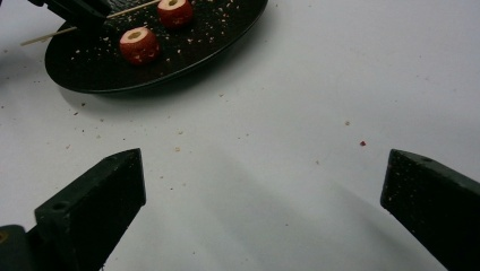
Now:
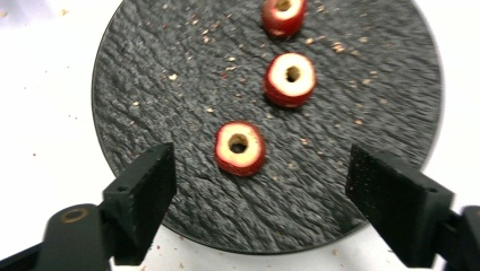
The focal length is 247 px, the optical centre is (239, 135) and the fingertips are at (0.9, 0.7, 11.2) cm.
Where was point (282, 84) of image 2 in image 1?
[166, 6]
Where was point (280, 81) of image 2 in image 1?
[164, 6]
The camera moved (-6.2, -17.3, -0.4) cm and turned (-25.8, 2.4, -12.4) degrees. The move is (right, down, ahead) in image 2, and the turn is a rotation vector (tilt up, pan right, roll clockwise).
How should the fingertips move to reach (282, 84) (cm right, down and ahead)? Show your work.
Same point in image 1: (166, 6)
Lens distortion: small
With the camera's turn undone = (166, 6) rotated by (25.8, -2.4, 12.4) degrees = (175, -227)
Shift in y = -227 - 84 = -311 px
Pixels from centre = -227 - 135 = -362 px
Depth = (focal length * move down - pixels from centre * move ahead) / shift = (247 * (-17.3) - (-362) * (-0.4)) / (-311) = (-4273.1 - 144.8) / (-311) = -4417.9 / (-311) = 14.2 cm
Right of the camera = (x - centre x) * depth / focal length = (282 - 239) * 14.2 / 247 = 2.5 cm
Down from the camera = (y - centre y) * depth / focal length = (84 - 135) * 14.2 / 247 = -2.9 cm
Offset = (right, down, depth) - fingertips = (2.5, -2.9, 14.2) - (0.9, 0.7, 11.2) = (1.6, -3.6, 3.0) cm
Between the fingers? no
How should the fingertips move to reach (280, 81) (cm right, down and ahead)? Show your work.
Same point in image 1: (164, 6)
Lens distortion: small
With the camera's turn undone = (164, 6) rotated by (25.8, -2.4, 12.4) degrees = (172, -228)
Shift in y = -228 - 81 = -309 px
Pixels from centre = -228 - 135 = -363 px
Depth = (focal length * move down - pixels from centre * move ahead) / shift = (247 * (-17.3) - (-363) * (-0.4)) / (-309) = (-4273.1 - 145.2) / (-309) = -4418.3 / (-309) = 14.3 cm
Right of the camera = (x - centre x) * depth / focal length = (280 - 239) * 14.3 / 247 = 2.4 cm
Down from the camera = (y - centre y) * depth / focal length = (81 - 135) * 14.3 / 247 = -3.1 cm
Offset = (right, down, depth) - fingertips = (2.4, -3.1, 14.3) - (0.9, 0.7, 11.2) = (1.5, -3.8, 3.1) cm
Between the fingers? no
